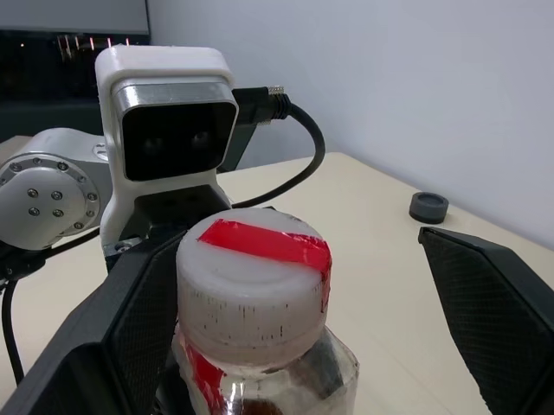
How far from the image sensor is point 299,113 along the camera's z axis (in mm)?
165

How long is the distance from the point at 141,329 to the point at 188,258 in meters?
0.020

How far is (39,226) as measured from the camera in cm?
20.4

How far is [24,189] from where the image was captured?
19.2 cm

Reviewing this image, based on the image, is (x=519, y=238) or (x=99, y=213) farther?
(x=519, y=238)

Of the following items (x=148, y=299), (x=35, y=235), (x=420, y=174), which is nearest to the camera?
(x=148, y=299)

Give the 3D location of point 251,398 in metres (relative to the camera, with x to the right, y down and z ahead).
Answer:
(-0.005, 0.051, 0.091)

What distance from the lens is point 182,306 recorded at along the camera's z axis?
82 millimetres

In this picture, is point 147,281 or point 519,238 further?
point 519,238

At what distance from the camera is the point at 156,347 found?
0.071m

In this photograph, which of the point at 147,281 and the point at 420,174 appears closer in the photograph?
the point at 147,281

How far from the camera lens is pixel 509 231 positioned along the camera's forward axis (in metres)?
0.578

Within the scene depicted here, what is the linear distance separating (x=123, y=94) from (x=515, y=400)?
126 millimetres

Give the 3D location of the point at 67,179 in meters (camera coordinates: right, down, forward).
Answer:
(-0.120, -0.017, 0.197)

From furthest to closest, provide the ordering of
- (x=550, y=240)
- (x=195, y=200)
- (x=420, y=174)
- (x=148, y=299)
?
1. (x=420, y=174)
2. (x=550, y=240)
3. (x=195, y=200)
4. (x=148, y=299)

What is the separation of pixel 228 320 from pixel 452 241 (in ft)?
0.195

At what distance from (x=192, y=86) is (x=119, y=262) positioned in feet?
0.222

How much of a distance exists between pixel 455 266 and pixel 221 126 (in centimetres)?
9.0

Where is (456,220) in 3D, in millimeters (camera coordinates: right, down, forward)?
(333, 20, 607)

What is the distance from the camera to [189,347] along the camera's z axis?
0.291 feet

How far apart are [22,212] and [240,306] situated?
185 millimetres

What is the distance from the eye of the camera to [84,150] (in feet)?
0.683

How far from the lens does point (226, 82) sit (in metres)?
0.125
